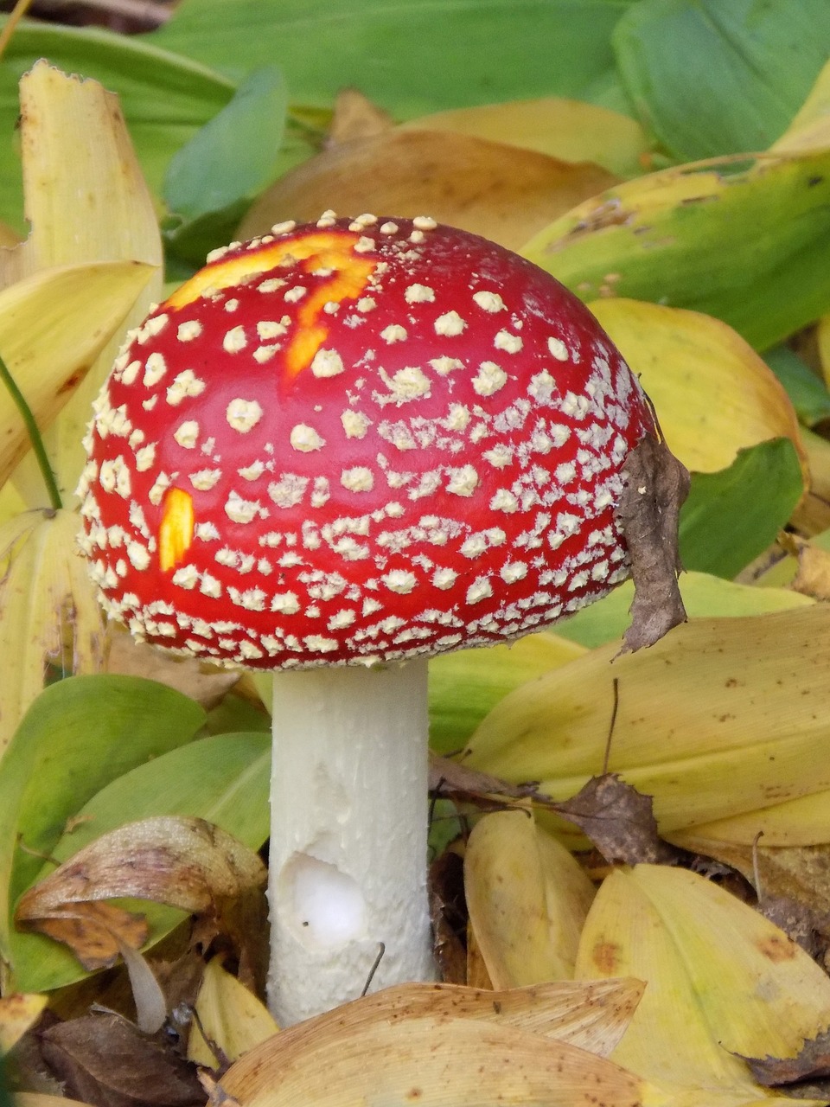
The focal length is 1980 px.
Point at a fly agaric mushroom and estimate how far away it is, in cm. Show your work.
Position in the image: (355, 528)
Endpoints: (305, 1015), (383, 224)
Span in pixels = √((383 − 305)² + (1015 − 224)²) = 795 px
Actual span ≈ 13.9 cm
Distance = focal length × actual span ÷ span in pixels = 1980 × 13.9 ÷ 795 = 34.6 cm
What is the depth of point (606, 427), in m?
0.35
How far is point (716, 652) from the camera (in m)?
0.42
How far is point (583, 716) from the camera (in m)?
0.43
